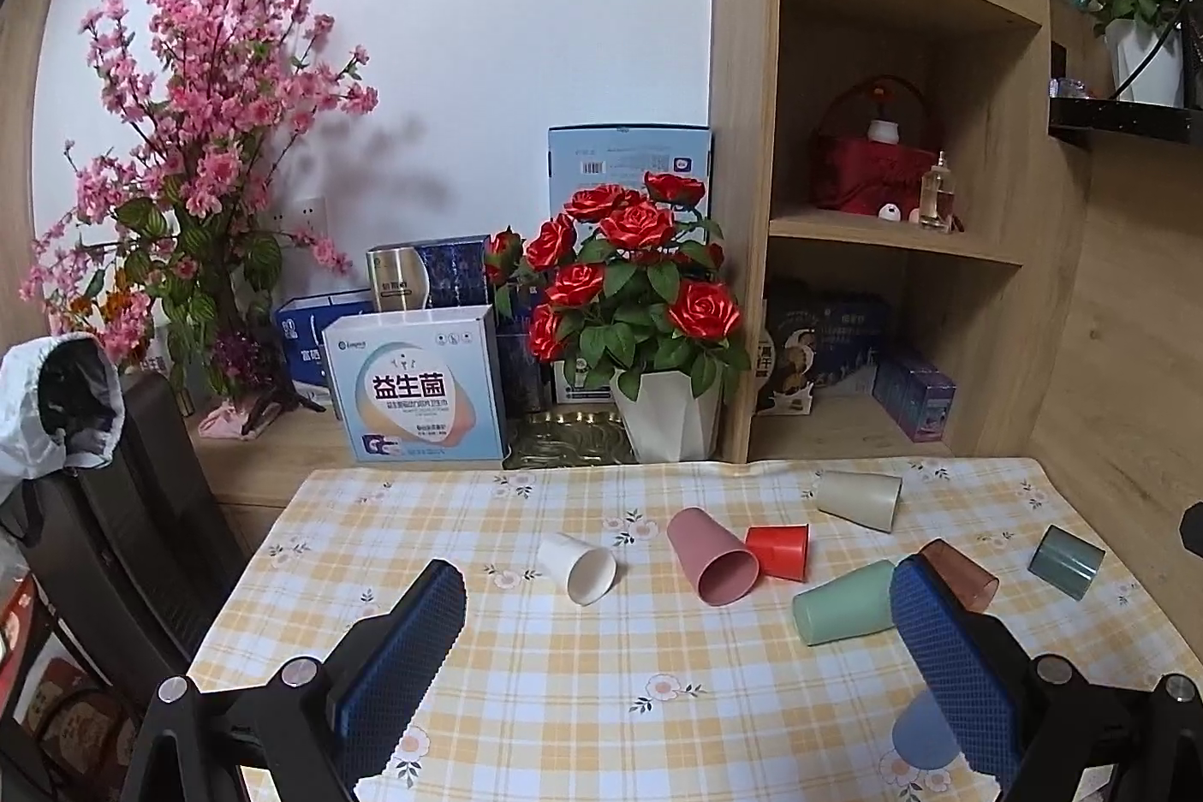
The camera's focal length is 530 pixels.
the pink cup near (718, 580)_width - 6.3cm
closest to lens, the green cup near (847, 608) or the pink cup near (718, 580) - the green cup
the pink cup near (718, 580) major axis length - 11.5cm
